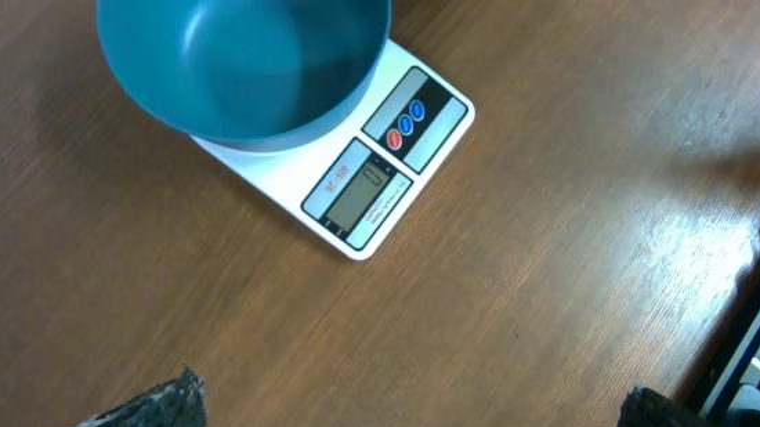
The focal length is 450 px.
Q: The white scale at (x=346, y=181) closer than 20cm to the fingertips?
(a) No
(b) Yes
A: (a)
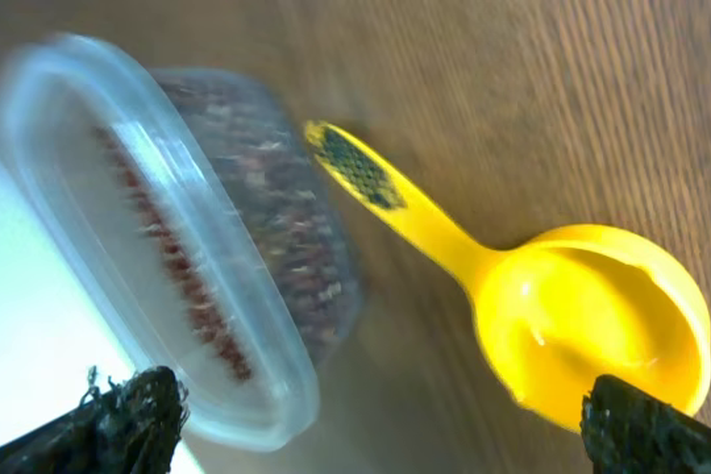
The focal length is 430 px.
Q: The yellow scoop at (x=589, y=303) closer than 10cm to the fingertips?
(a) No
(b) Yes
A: (b)
